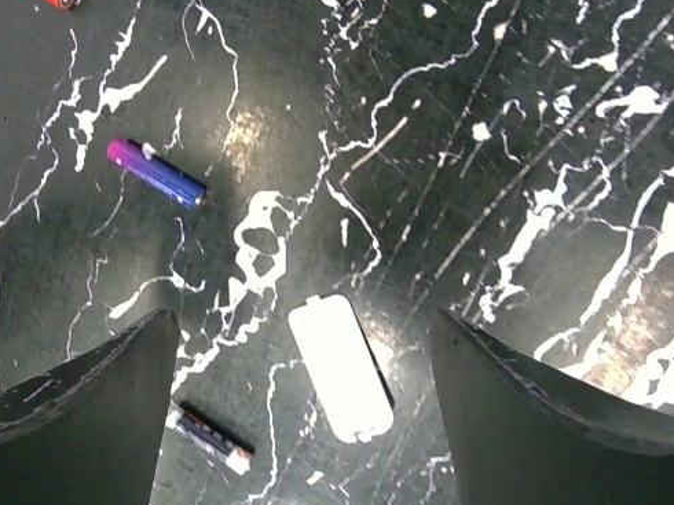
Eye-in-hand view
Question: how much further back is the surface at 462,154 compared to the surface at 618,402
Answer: Around 12.3cm

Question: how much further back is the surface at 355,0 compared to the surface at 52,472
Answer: Around 13.0cm

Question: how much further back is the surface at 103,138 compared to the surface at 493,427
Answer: Around 12.8cm

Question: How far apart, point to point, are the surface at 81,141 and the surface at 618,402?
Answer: Around 22.4cm

